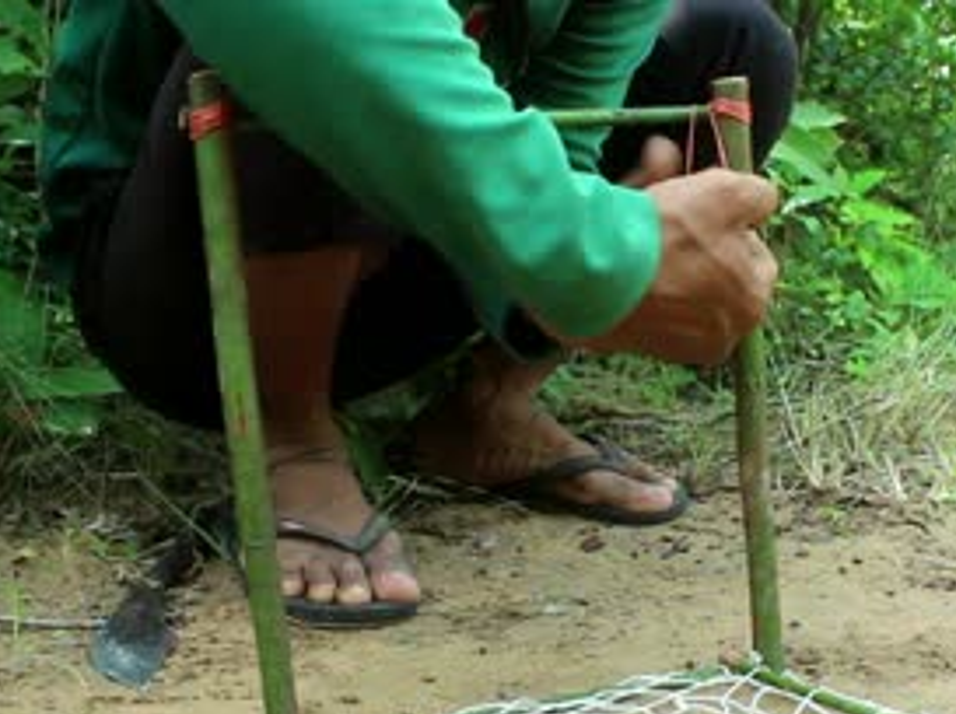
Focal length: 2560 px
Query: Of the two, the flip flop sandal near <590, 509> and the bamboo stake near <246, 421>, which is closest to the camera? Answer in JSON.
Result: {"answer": "bamboo stake"}
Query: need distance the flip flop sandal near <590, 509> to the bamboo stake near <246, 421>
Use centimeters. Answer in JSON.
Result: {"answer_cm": 68.1}
